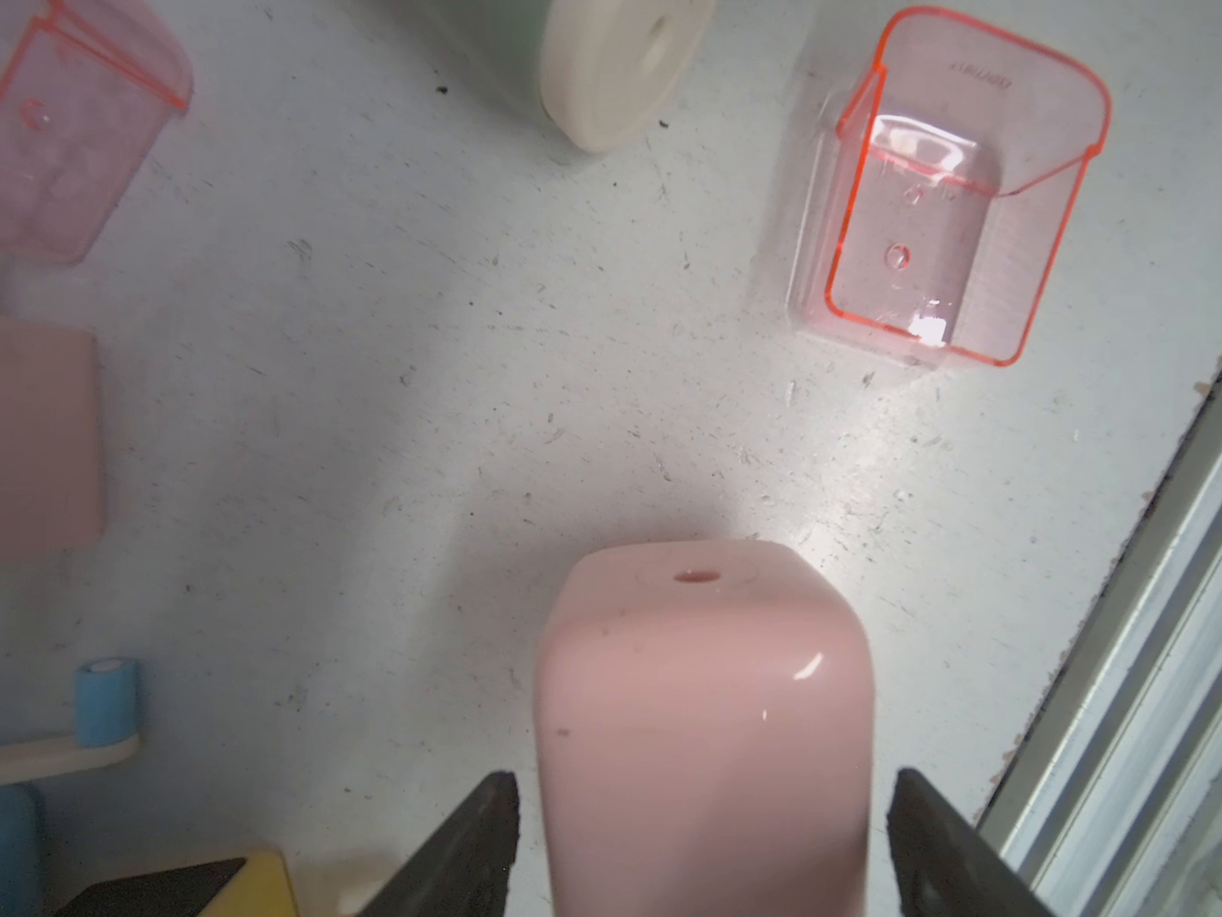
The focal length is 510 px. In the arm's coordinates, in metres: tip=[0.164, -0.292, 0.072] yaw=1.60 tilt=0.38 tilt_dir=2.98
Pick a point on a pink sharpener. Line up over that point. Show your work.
Pink sharpener: at (703, 698)
Spot straight below the gripper: (679, 783)
Offset right in the image ≈ 0.003 m
Offset up in the image ≈ 0.023 m
Image right, in the arm's axes = (cos(yaw), sin(yaw)) = (cos(1.60), sin(1.60)) = (-0.029, 1.000)
Image up, in the arm's axes = (-sin(yaw), cos(yaw)) = (-1.000, -0.029)
Move = offset right * image right + offset up * image up = 0.003 * (-0.029, 1.000) + 0.023 * (-1.000, -0.029) = (-0.023, 0.002) m
Target = tip + move = (0.164, -0.292) + (-0.023, 0.002) = (0.141, -0.290) m
Distance to move = sqrt((-0.023)^2 + 0.002^2) = 0.023 m
Lined up before moving (within 0.02 m)? 0.023 >= 0.02, so no
